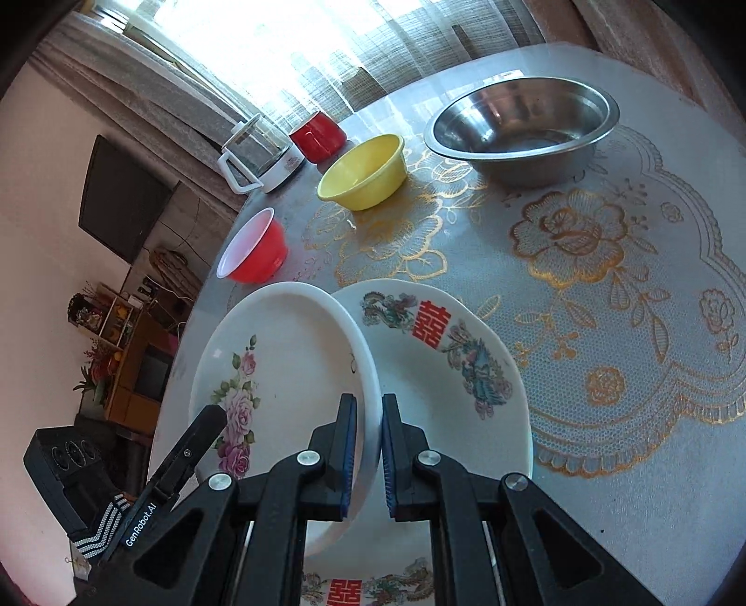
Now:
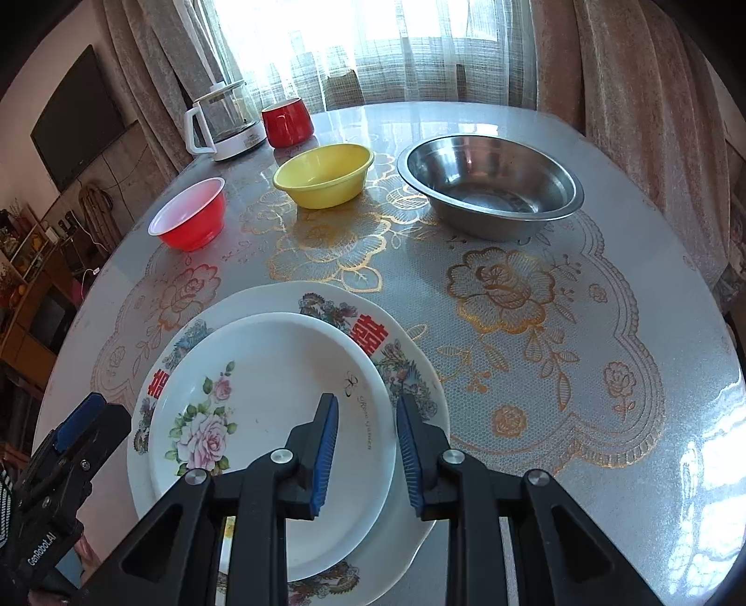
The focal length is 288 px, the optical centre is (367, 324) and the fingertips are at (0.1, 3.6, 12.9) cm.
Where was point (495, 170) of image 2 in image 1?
[525, 113]
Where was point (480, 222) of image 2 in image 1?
[525, 169]
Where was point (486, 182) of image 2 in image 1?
[522, 129]
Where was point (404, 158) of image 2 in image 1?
[429, 132]
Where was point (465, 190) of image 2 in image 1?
[504, 144]
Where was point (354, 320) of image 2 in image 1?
[416, 309]
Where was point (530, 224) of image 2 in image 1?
[576, 155]
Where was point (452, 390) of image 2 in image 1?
[538, 362]
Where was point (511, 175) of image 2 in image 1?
[543, 112]
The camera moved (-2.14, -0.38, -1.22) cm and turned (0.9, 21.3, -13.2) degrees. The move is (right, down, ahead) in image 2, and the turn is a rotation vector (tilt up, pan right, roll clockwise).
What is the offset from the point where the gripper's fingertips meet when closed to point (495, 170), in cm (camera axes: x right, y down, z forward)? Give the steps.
Same point in image 1: (525, 113)
Lens distortion: too large to triangulate
Estimated depth ≈ 24.8 cm
Right of the camera ≈ 13.5 cm
Down from the camera ≈ -16.2 cm
Offset = (right, down, depth) − fingertips = (13.5, -16.2, 24.8) − (0.1, 3.6, 12.9) = (13.4, -19.8, 11.9) cm
Between the fingers? no
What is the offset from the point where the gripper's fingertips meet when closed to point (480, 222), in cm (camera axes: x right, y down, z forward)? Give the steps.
Same point in image 1: (525, 169)
Lens distortion: too large to triangulate
Estimated depth ≈ 19.7 cm
Right of the camera ≈ 8.6 cm
Down from the camera ≈ -7.8 cm
Offset = (right, down, depth) − fingertips = (8.6, -7.8, 19.7) − (0.1, 3.6, 12.9) = (8.5, -11.4, 6.8) cm
Between the fingers? no
